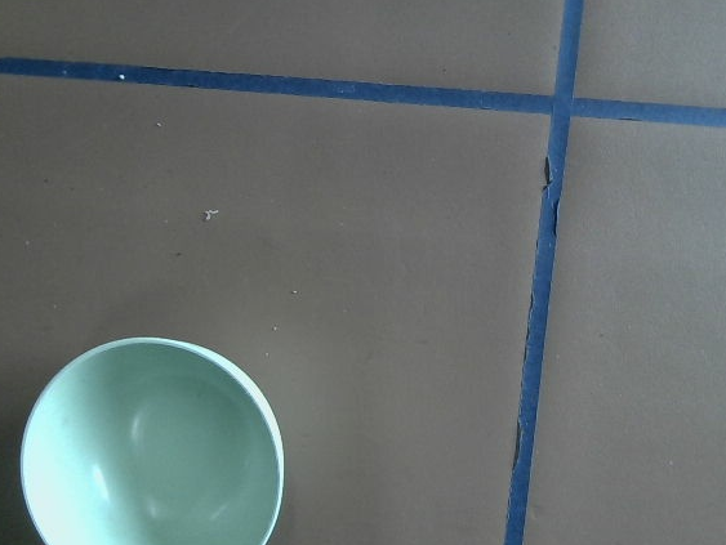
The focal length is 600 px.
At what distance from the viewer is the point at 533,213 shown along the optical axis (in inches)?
12.99

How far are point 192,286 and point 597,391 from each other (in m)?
0.239

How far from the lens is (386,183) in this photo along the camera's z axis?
33.8 centimetres

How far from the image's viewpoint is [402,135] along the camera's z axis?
336mm

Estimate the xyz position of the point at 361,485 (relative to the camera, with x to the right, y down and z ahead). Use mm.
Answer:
(-1, 123, 344)

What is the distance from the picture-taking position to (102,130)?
1.159ft

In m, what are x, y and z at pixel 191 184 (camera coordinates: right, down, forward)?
(-0.099, -0.051, 0.349)

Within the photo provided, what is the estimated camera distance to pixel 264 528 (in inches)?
11.59

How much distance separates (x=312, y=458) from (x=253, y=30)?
24.9 cm

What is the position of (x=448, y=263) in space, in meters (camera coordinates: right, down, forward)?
(0.048, -0.005, 0.335)

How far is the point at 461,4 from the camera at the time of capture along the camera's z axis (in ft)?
1.085

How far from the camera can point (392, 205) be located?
0.338m

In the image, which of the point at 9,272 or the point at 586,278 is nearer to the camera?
the point at 586,278

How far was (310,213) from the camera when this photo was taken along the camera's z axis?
0.343 meters

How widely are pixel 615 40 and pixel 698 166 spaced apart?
82mm

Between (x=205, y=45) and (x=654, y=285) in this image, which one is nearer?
(x=654, y=285)

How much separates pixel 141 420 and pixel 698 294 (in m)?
0.320

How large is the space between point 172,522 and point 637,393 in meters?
0.271

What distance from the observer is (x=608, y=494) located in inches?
12.99

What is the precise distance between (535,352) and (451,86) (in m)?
0.156

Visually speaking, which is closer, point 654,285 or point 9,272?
point 654,285
